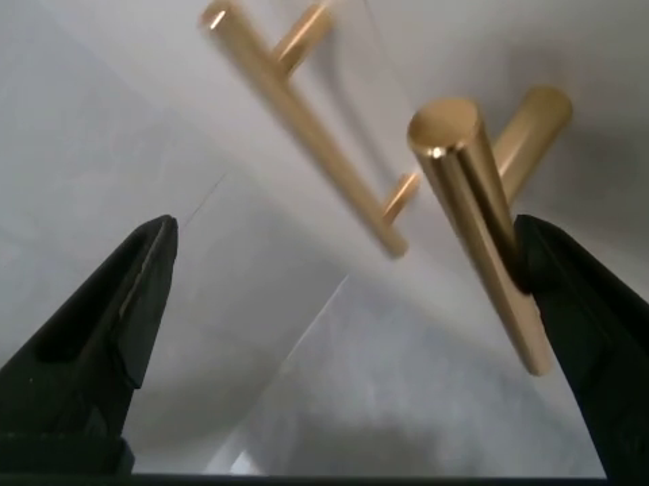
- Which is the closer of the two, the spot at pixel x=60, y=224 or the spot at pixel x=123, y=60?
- the spot at pixel x=123, y=60
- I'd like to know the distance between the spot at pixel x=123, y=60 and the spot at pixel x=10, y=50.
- about 10.2 centimetres
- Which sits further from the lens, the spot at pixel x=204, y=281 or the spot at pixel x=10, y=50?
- the spot at pixel x=204, y=281
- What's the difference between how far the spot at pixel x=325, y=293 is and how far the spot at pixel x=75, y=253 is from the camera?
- about 34.8 centimetres
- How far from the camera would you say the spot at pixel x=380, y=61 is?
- about 15.9 centimetres
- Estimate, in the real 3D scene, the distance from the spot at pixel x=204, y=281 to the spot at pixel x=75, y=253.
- about 19.8 centimetres
